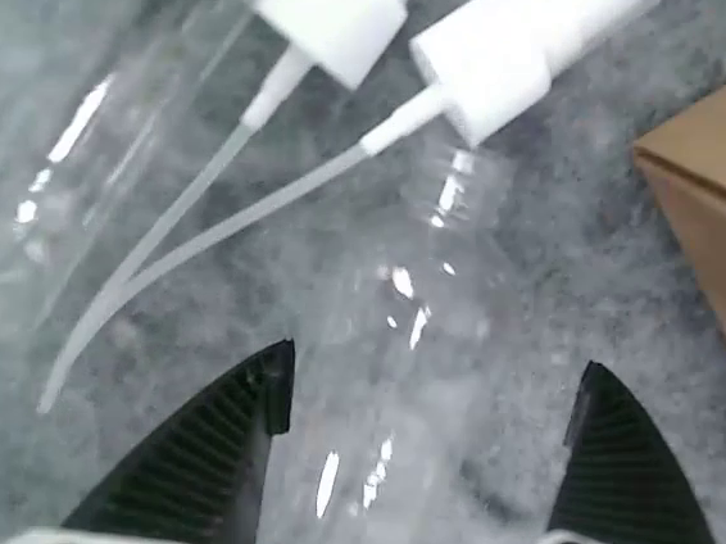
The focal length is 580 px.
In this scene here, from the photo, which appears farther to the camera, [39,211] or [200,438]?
[39,211]

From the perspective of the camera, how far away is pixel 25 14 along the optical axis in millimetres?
130

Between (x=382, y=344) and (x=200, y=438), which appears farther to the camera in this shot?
(x=382, y=344)

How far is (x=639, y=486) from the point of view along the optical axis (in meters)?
0.089

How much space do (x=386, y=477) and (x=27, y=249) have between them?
0.122 m

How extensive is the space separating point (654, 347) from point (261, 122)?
0.400 ft

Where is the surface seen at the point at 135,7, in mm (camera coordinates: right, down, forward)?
(-51, -60, 129)

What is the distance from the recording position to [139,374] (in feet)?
0.544

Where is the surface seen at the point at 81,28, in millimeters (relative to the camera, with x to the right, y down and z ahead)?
(-64, -56, 131)

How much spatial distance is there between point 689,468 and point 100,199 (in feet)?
0.614

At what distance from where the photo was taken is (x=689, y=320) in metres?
0.161

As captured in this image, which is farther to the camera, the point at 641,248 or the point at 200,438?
the point at 641,248

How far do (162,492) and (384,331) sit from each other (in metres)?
0.084

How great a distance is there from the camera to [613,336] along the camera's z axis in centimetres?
16.3

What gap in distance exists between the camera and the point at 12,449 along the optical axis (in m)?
0.177

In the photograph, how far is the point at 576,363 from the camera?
16.6 cm

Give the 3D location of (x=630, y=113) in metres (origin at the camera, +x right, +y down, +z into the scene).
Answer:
(0.063, -0.037, 0.140)

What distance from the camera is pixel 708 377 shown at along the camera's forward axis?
169mm

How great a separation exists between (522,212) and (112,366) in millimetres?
121

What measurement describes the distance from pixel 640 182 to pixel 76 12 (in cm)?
13.9

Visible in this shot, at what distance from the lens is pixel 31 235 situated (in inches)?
5.86
